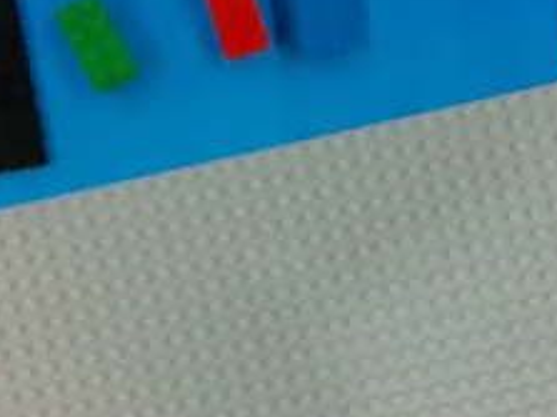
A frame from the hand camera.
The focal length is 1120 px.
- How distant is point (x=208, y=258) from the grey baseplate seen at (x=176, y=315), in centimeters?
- roughly 2.3 centimeters
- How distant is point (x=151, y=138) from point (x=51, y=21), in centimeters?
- roughly 5.5 centimeters
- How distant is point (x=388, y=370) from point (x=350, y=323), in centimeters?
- roughly 2.2 centimeters
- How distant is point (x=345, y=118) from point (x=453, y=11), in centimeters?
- roughly 5.6 centimeters
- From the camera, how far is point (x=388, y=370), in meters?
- roughly 0.406 meters
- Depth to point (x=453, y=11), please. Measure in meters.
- roughly 0.409 meters
